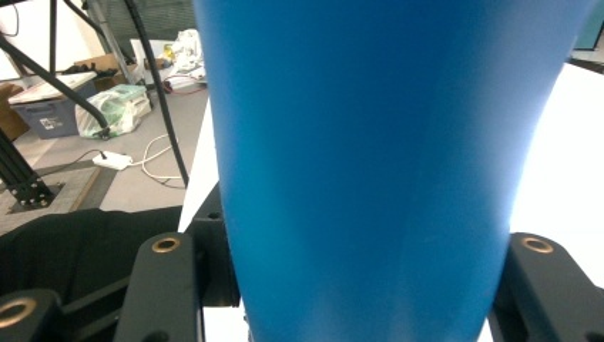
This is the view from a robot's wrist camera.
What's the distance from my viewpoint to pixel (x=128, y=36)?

11.6 feet.

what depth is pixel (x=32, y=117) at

8.4 feet.

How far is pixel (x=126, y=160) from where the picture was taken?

6.5 feet.

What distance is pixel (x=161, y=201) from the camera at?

5.1 feet.

